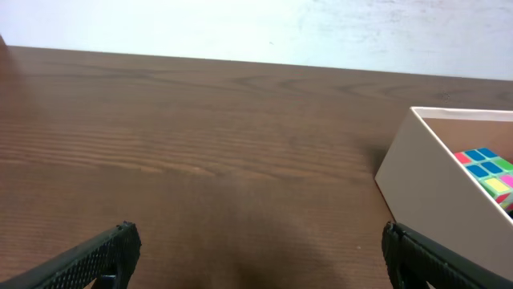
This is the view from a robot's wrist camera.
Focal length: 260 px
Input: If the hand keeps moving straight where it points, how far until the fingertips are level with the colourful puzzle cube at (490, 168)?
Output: Approx. 5.7 inches.
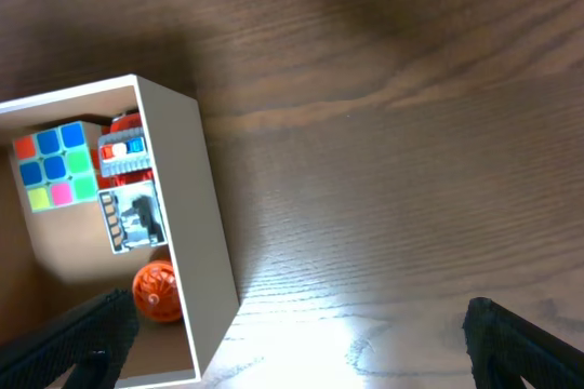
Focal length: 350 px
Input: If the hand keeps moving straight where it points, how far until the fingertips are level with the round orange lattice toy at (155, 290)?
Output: Approx. 5.9 inches.
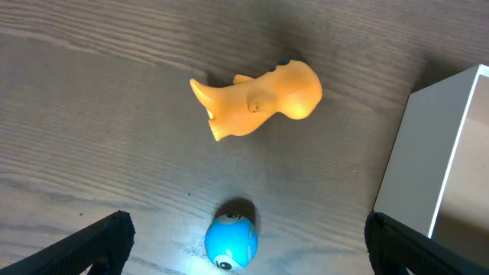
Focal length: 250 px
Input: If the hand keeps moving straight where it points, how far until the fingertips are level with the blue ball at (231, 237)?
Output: Approx. 4.4 inches.
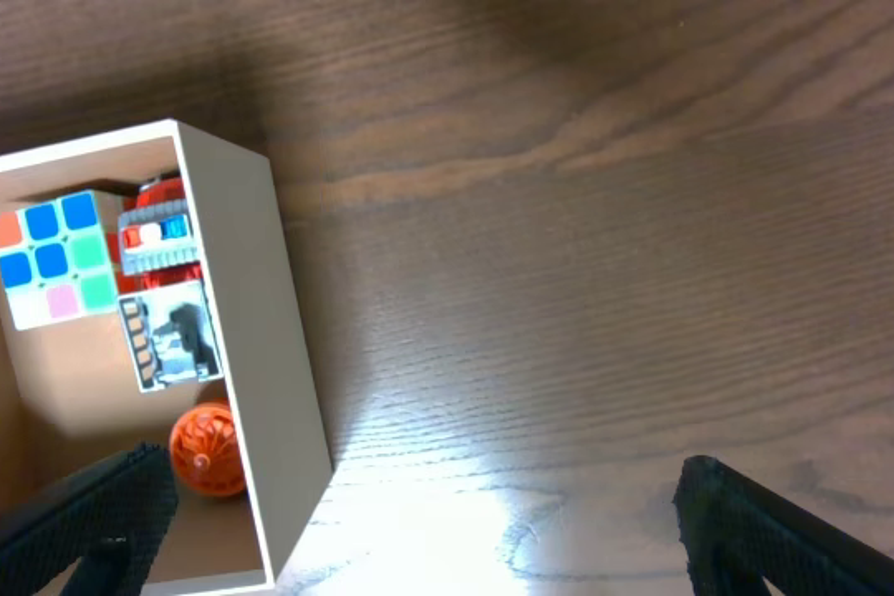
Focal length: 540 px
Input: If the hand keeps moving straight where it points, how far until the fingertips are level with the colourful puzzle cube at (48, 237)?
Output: Approx. 6.6 inches.
